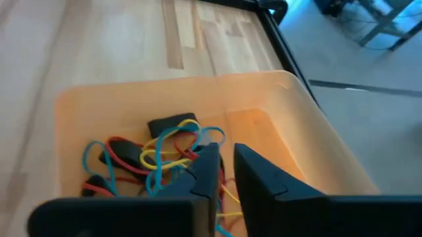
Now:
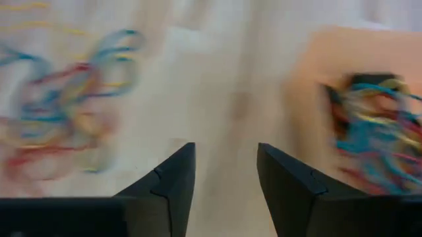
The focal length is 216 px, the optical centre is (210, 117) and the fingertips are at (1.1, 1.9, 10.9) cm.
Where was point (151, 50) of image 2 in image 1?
out of view
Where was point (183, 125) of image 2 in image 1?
out of view
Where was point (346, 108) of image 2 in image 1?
[141, 161]
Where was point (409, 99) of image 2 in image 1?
[209, 132]
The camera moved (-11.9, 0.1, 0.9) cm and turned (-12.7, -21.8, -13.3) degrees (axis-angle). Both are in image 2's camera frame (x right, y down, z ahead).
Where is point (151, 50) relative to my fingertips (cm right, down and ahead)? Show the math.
Match in image 1: out of view, so can't triangulate
Estimated depth ≈ 23.7 cm
Right of the camera = (x - centre x) · depth / focal length = (151 - 210) · 23.7 / 216 = -6.5 cm
Down from the camera = (y - centre y) · depth / focal length = (50 - 117) · 23.7 / 216 = -7.4 cm
Offset = (right, down, depth) - fingertips = (-6.5, -7.4, 23.7) - (1.1, 1.9, 10.9) = (-7.6, -9.3, 12.8) cm
Would the fingertips close on that exact spot? no
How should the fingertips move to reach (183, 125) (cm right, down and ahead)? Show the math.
Match in image 1: out of view, so can't triangulate
Estimated depth ≈ 21.2 cm
Right of the camera = (x - centre x) · depth / focal length = (183 - 210) · 21.2 / 216 = -2.6 cm
Down from the camera = (y - centre y) · depth / focal length = (125 - 117) · 21.2 / 216 = 0.8 cm
Offset = (right, down, depth) - fingertips = (-2.6, 0.8, 21.2) - (1.1, 1.9, 10.9) = (-3.7, -1.1, 10.3) cm
Would the fingertips close on that exact spot? no
